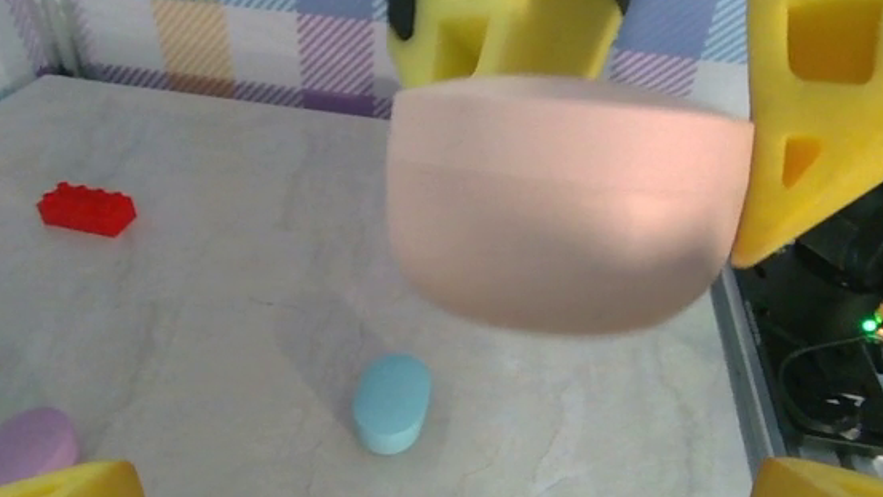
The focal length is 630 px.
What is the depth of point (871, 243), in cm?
34.2
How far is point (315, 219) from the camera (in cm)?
52.4
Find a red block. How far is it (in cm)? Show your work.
Position in the image: (93, 210)
Edges: (40, 199), (132, 218)
Size in pixels = √((132 - 40)² + (218 - 199)²) = 94 px
Real size ≈ 6.9 cm
Distance = focal length · real size / size in pixels = 630 · 6.9 / 94 = 46.2 cm
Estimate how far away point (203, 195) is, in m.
0.54
